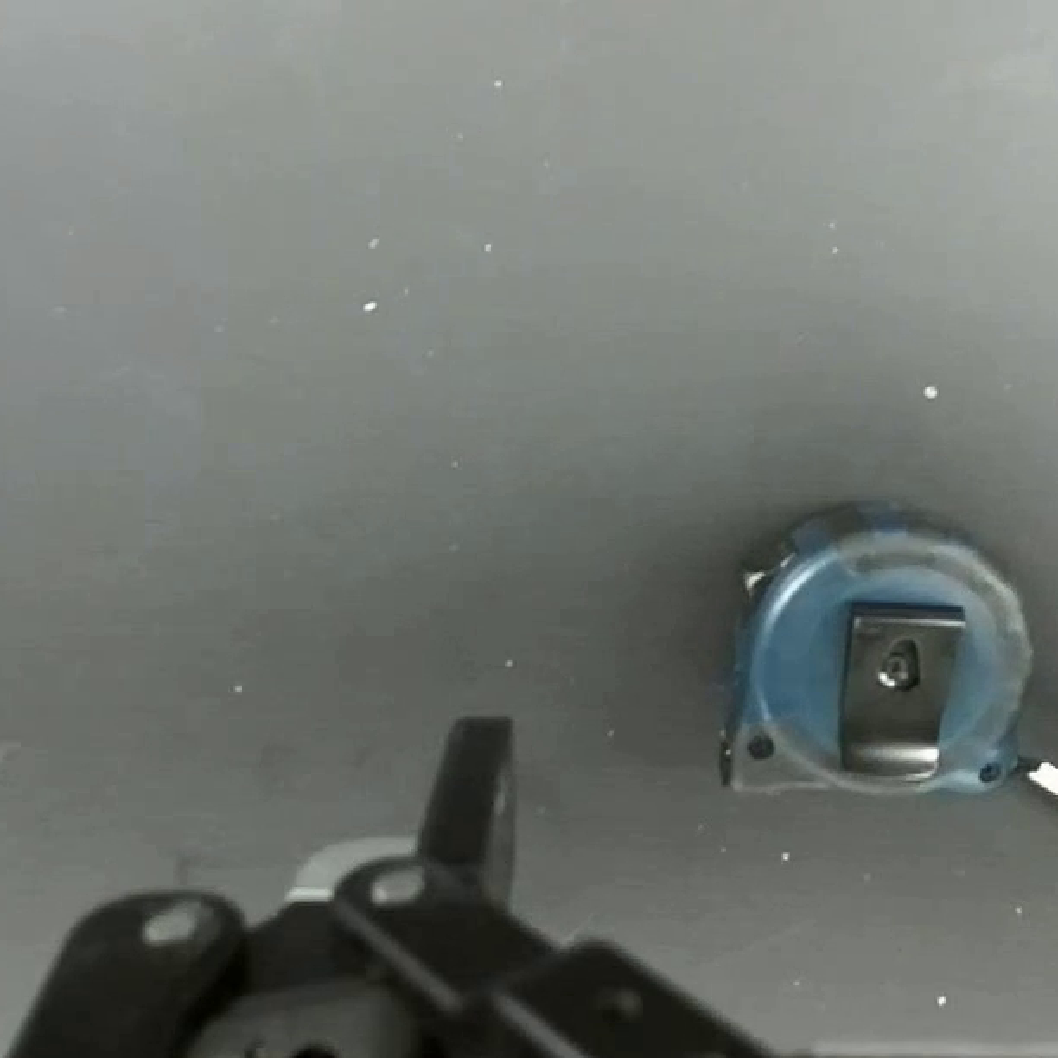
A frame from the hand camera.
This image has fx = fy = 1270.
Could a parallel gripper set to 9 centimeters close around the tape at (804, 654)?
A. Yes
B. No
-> A. Yes
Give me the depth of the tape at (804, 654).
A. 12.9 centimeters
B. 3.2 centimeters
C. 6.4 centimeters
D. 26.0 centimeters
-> D. 26.0 centimeters
